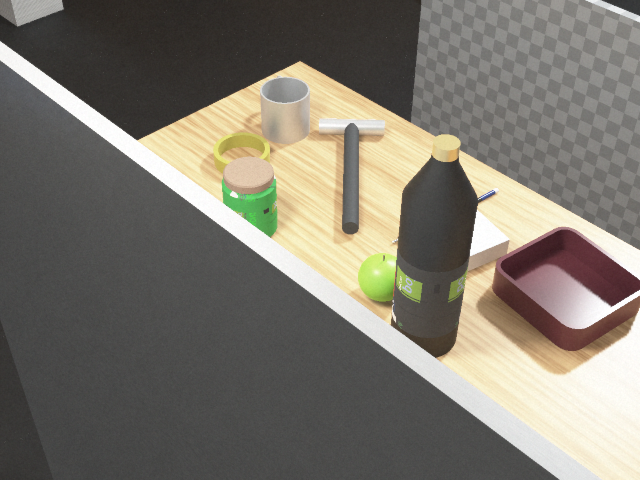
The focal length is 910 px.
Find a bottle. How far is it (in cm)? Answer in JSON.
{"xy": [434, 249], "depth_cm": 104.5}
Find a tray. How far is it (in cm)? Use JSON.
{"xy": [567, 287], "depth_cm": 126.7}
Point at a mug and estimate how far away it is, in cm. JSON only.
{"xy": [285, 116], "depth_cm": 148.4}
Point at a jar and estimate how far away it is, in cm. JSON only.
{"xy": [252, 192], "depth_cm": 127.0}
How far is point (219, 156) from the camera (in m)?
1.454
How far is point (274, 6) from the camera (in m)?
3.624
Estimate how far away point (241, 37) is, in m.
3.439
